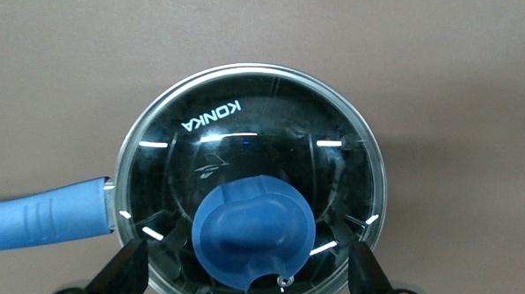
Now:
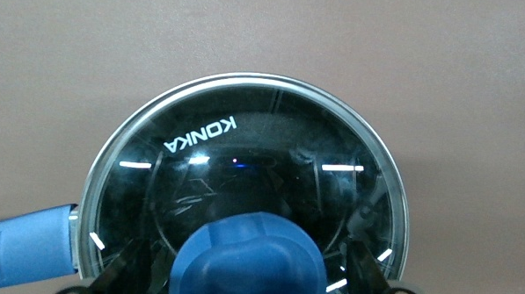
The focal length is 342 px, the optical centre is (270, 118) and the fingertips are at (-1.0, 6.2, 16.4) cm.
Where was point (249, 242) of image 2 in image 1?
[253, 199]
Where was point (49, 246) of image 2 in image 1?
[90, 210]
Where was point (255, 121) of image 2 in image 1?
[257, 104]
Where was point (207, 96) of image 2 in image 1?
[215, 83]
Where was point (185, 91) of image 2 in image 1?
[196, 80]
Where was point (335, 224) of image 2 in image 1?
[324, 187]
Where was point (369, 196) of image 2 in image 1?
[353, 164]
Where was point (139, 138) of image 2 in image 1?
[160, 120]
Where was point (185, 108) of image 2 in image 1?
[197, 94]
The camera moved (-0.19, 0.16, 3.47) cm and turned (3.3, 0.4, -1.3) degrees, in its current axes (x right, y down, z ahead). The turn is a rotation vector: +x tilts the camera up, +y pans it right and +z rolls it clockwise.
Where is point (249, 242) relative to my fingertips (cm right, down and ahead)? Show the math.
In image 1: (253, 199)
Lens distortion: small
Corrected for the turn = (253, 199) rotated by (-3.3, -0.4, 1.3) degrees = (248, 220)
Shift in y = 220 - 242 = -22 px
Pixels from centre = 220 - 118 = 102 px
Depth = (focal length * move down - pixels from centre * move ahead) / shift = (342 * 0.16 - 102 * 3.47) / (-22) = (54.72 - 353.94) / (-22) = -299.22 / (-22) = 13.6 cm
Right of the camera = (x - centre x) * depth / focal length = (249 - 270) * 13.6 / 342 = -0.8 cm
Down from the camera = (y - centre y) * depth / focal length = (242 - 118) * 13.6 / 342 = 4.9 cm
From the fingertips = (right, down, depth) - fingertips = (-0.8, 4.9, 13.6) - (-1.0, 6.2, 16.4) = (0.2, -1.3, -2.8) cm
Would the fingertips close on that exact spot? maybe
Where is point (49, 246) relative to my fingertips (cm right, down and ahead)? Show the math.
In image 1: (90, 210)
Lens distortion: small
Corrected for the turn = (90, 210) rotated by (-3.3, -0.4, 1.3) degrees = (82, 228)
Shift in x = 82 - 49 = 33 px
Pixels from centre = 82 - 270 = -188 px
Depth = (focal length * move right - pixels from centre * move ahead) / shift = (342 * (-0.19) - (-188) * 3.47) / 33 = (-64.98 - (-652.36)) / 33 = 587.38 / 33 = 17.8 cm
Right of the camera ≈ -11.7 cm
Down from the camera ≈ 6.7 cm
From the fingertips = (right, down, depth) - fingertips = (-11.7, 6.7, 17.8) - (-1.0, 6.2, 16.4) = (-10.7, 0.5, 1.4) cm
Would the fingertips close on that exact spot? no
